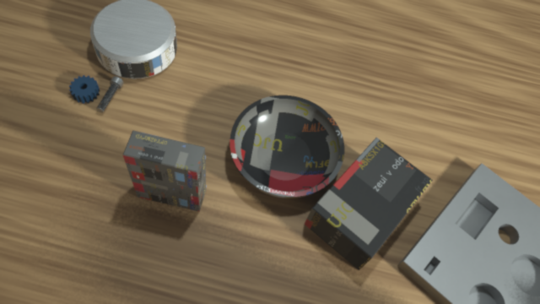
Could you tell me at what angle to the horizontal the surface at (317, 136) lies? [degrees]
37
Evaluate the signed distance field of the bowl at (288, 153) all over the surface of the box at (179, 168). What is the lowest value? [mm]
29
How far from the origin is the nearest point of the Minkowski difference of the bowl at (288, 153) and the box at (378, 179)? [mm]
5
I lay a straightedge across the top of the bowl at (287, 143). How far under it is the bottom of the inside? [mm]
26
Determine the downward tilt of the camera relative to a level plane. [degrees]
62
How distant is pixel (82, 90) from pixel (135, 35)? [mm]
77
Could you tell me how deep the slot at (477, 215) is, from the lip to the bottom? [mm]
12
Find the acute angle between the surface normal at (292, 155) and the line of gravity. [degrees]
0
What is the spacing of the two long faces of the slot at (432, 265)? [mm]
7
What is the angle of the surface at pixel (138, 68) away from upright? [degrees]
0
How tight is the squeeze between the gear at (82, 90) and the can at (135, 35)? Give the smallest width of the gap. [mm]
18
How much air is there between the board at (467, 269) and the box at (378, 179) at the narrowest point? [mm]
24
